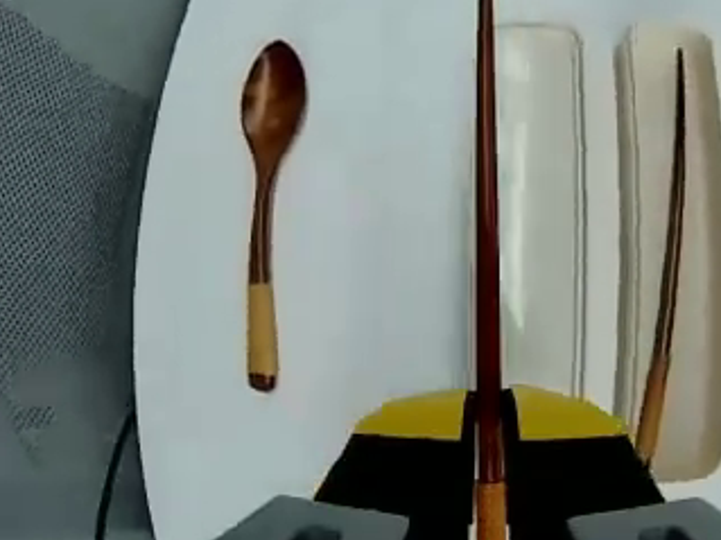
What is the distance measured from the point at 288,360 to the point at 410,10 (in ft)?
0.681

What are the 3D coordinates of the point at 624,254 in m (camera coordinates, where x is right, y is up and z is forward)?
(0.127, 0.004, 0.207)

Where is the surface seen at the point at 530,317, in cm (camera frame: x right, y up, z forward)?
(7.9, -2.4, 21.7)

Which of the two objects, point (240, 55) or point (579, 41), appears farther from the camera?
point (240, 55)

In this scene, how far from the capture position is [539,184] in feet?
0.727

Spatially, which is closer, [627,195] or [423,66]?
[627,195]

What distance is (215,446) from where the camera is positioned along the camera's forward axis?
9.85 inches

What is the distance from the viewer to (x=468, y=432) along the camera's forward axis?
3.53 inches

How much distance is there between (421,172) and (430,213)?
22 millimetres

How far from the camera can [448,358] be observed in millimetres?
226

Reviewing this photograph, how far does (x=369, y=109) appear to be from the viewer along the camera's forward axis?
9.71 inches

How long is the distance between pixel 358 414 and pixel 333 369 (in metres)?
0.026

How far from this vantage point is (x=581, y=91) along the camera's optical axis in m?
0.219

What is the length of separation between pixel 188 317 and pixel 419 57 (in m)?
0.196

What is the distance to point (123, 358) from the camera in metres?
0.298

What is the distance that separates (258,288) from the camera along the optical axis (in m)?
0.244

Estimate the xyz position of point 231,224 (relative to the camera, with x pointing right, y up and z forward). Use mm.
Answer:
(-72, 22, 259)

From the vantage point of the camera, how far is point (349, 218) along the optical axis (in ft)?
0.798

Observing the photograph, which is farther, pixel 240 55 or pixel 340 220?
pixel 240 55

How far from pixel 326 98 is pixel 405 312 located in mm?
124

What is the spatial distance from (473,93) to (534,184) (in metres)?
0.060
